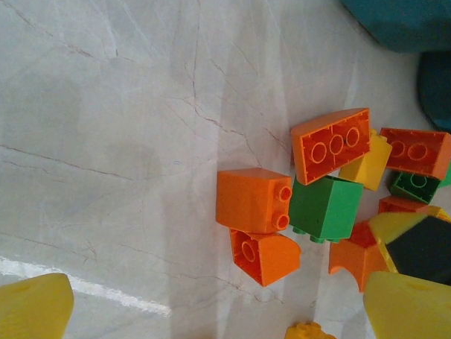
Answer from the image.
To move the view from the green cube at pixel (324, 206) over to the orange brick at pixel (253, 197), should the frame pan left or right?
Left
Once the picture is given a quarter turn to the left, is the green cube at pixel (324, 206) positioned higher or lower than the orange brick at pixel (253, 197)?
Higher
